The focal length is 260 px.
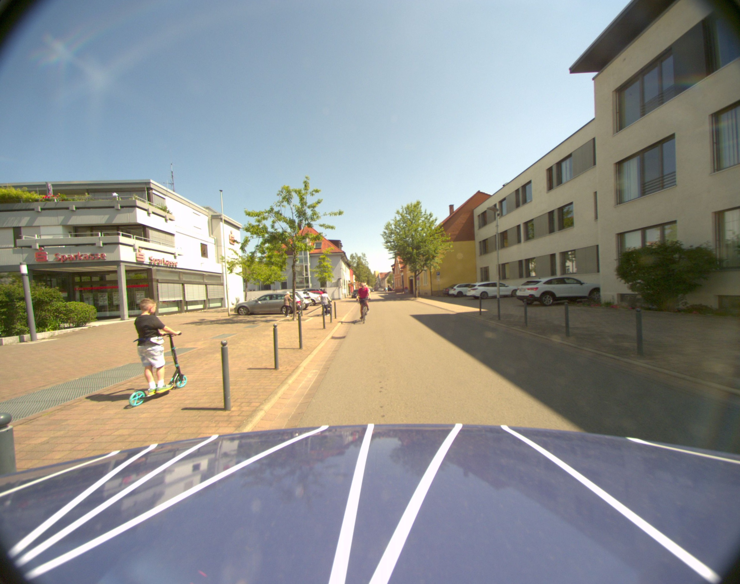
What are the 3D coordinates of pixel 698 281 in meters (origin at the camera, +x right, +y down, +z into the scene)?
(10.75, -0.43, 8.53)

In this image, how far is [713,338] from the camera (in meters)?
6.22

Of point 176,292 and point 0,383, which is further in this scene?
point 176,292

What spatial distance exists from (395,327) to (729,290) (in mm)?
10894

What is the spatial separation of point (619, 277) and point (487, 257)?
21386 millimetres

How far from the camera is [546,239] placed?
20.5m

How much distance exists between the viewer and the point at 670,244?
33.9 ft

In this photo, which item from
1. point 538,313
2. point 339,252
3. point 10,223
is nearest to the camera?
point 538,313

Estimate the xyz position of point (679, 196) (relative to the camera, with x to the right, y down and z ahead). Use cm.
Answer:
(1134, -362, 957)

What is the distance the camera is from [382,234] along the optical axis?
111ft

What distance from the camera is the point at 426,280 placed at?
3717cm

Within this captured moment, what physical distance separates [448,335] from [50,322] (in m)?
17.3

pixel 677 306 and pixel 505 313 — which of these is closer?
pixel 677 306

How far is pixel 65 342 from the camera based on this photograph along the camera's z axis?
33.8 ft

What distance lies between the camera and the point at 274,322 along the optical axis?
14.3 m

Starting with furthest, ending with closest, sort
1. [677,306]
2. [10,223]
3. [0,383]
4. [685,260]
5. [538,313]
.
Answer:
1. [10,223]
2. [538,313]
3. [677,306]
4. [685,260]
5. [0,383]

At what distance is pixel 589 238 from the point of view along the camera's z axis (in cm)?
1658

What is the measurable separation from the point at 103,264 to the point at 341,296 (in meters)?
25.7

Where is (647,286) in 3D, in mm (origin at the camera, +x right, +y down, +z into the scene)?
(9743, -298, 9183)

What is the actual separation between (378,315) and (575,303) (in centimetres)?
1170

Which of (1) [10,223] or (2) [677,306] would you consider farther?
(1) [10,223]

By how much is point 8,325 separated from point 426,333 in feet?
52.7

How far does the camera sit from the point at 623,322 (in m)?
8.75
